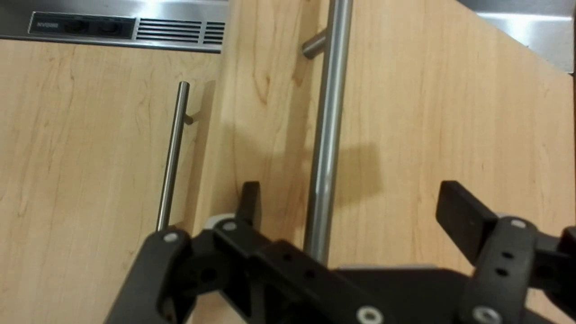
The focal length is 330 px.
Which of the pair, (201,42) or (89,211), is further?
(201,42)

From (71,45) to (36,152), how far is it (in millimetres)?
145

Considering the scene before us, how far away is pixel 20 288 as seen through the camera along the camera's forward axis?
380 millimetres

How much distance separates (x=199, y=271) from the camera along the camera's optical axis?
4.40 inches

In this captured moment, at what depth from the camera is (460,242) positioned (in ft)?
0.465

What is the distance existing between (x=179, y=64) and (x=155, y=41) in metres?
0.047

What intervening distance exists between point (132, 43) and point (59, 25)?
10.6cm

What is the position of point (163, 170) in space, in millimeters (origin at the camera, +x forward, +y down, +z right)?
(390, 9, -150)

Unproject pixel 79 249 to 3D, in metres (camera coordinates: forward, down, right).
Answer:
(0.381, 0.100, -0.243)

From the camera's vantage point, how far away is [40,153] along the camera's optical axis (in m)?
0.405

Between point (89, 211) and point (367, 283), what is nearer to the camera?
point (367, 283)

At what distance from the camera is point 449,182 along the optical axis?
0.154m

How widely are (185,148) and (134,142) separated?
65 millimetres

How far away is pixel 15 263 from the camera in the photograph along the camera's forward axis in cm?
38.5

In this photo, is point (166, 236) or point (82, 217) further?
point (82, 217)

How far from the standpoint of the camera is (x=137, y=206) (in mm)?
385

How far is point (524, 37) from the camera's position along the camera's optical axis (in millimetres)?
381

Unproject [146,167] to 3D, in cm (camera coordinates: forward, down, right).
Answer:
(39.2, 0.6, -17.0)

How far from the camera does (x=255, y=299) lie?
3.84 inches

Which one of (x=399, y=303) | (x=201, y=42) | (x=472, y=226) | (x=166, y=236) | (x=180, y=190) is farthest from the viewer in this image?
(x=201, y=42)

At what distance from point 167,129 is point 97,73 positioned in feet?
0.402

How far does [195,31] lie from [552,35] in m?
0.424

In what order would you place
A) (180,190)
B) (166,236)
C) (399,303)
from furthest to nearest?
(180,190) → (166,236) → (399,303)
